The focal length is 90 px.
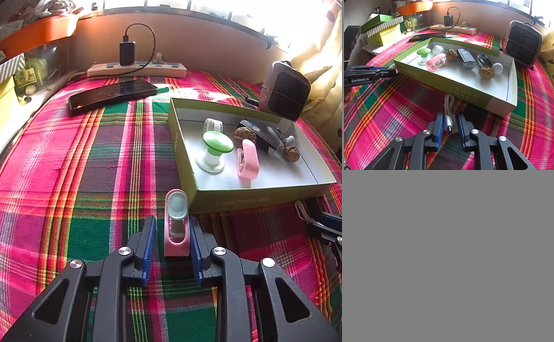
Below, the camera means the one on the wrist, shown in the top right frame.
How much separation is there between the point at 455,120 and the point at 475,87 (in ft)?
0.25

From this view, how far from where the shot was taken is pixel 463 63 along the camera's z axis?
18.0 cm

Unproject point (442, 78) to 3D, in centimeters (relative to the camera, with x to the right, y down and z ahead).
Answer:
(-0.9, -0.9, 13.0)

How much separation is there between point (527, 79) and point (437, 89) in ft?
0.76

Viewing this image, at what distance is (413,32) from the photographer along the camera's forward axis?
50.3 cm

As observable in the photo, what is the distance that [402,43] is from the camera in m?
0.35

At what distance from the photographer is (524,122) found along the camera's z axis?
108 millimetres

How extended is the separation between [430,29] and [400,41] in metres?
0.19

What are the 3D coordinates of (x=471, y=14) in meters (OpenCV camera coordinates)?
(0.136, -0.448, 0.436)

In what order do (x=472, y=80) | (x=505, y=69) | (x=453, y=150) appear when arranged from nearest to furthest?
1. (x=453, y=150)
2. (x=472, y=80)
3. (x=505, y=69)

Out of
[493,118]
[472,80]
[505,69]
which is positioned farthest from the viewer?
[505,69]

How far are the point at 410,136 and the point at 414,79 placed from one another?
4.37 inches

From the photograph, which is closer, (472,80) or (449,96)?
(449,96)

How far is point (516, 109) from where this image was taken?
5.02 inches

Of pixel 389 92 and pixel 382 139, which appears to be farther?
pixel 389 92

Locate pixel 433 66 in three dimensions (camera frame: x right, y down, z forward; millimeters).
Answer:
(-32, -39, 186)

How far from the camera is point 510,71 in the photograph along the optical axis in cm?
17.5

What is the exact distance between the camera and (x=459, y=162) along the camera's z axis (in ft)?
0.27

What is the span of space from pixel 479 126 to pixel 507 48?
0.25 m

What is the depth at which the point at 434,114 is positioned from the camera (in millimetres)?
130

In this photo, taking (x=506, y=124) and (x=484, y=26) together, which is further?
(x=484, y=26)

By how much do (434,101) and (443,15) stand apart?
2.154ft

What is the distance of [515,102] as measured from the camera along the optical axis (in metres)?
0.10
